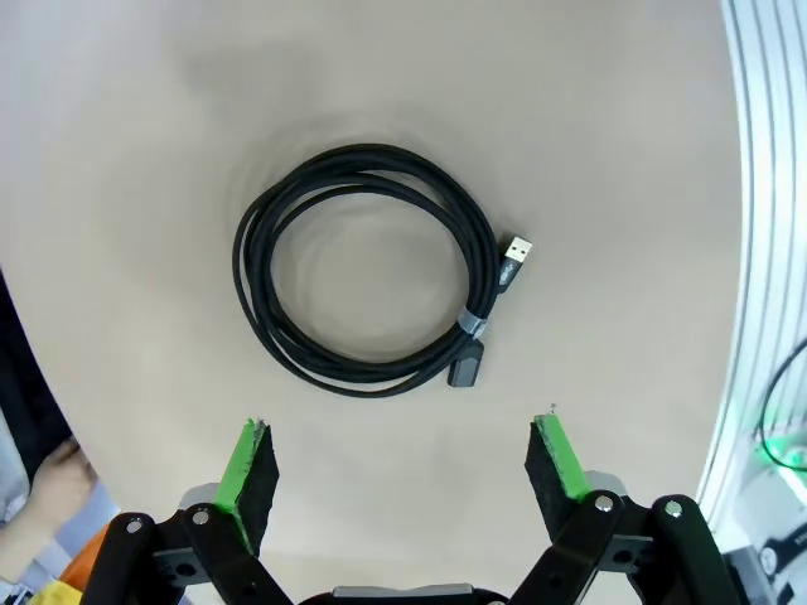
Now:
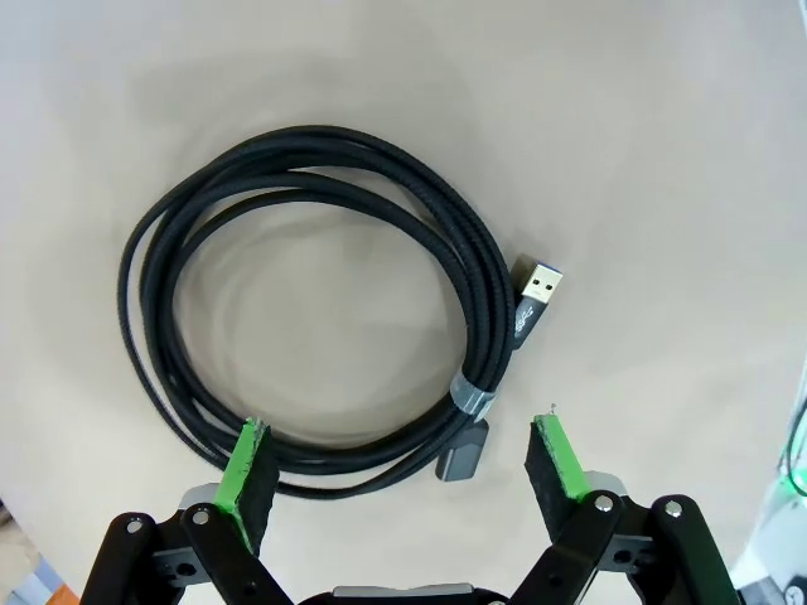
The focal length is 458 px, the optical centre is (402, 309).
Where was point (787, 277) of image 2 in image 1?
[711, 252]
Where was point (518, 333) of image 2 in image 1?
[502, 282]
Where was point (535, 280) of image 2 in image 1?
[513, 247]
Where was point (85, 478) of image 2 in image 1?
[170, 400]
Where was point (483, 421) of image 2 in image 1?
[479, 341]
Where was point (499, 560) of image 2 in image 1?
[494, 462]
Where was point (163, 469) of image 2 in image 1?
[242, 385]
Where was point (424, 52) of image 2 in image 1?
[442, 97]
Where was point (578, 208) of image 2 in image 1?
[542, 200]
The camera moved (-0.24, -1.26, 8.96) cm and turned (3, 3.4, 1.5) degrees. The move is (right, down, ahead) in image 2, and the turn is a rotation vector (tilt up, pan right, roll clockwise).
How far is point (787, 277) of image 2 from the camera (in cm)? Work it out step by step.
Same point in image 1: (711, 252)
Lens distortion: too large to triangulate
Depth by eye ~ 15.4 cm
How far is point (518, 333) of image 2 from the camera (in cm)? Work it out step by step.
Same point in image 1: (502, 282)
Lens distortion: small
With the camera's turn undone = (502, 282) rotated by (-3, -3.4, -1.5) degrees = (473, 304)
Disparity in x = 473 - 518 = -45 px
Pixels from centre = 473 - 402 = 71 px
Depth = (focal length * move right - pixels from centre * move ahead) / disparity = (458 * (-0.24) - 71 * 8.96) / (-45) = (-109.92 - 636.16) / (-45) = -746.08 / (-45) = 16.6 cm
